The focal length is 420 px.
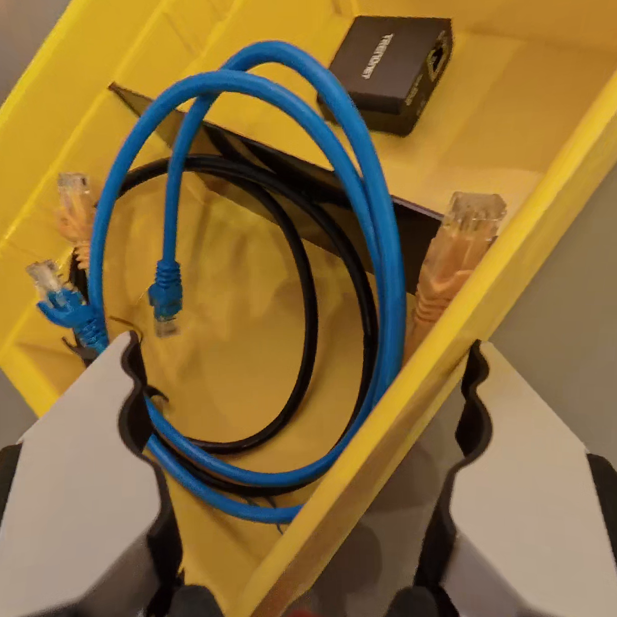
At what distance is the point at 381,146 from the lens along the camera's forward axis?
0.230 metres

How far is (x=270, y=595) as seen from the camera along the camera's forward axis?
0.097m

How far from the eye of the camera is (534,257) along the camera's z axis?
0.446 ft

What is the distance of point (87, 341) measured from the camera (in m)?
0.182

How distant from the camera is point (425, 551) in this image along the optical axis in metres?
0.076

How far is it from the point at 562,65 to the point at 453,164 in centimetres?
5.9

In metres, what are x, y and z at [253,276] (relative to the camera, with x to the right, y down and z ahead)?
(-0.029, -0.015, 0.229)

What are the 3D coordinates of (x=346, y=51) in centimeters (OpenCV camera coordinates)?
(1.9, -12.5, 23.5)

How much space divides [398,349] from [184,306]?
15.2 centimetres

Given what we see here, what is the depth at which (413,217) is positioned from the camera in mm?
139

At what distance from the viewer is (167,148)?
0.752 feet

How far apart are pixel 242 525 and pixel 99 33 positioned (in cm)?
22.0

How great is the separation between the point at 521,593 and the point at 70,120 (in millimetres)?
235

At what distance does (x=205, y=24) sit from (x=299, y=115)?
0.441ft

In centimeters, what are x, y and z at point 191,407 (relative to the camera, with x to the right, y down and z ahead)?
(-6.1, 5.3, 21.4)

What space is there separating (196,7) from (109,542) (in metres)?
0.239

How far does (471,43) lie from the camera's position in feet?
0.750

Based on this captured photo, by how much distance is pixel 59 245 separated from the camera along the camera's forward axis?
0.216 metres
